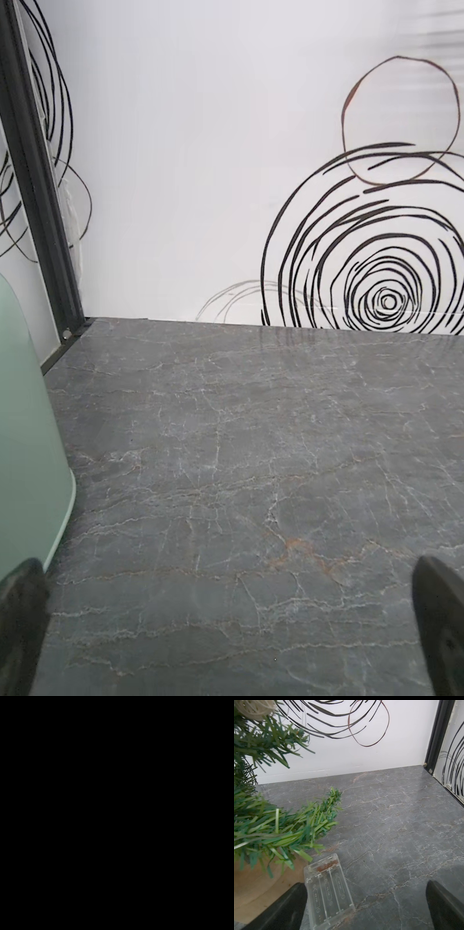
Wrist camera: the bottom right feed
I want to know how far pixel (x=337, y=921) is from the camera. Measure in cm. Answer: 16.0 cm
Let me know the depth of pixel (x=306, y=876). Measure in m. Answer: 0.209 m
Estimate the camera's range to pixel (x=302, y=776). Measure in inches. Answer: 19.1 in
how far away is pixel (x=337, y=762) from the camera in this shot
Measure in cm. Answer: 45.3 cm
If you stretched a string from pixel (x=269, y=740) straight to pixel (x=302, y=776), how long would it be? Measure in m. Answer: 0.387 m
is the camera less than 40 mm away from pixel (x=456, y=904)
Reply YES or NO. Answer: NO
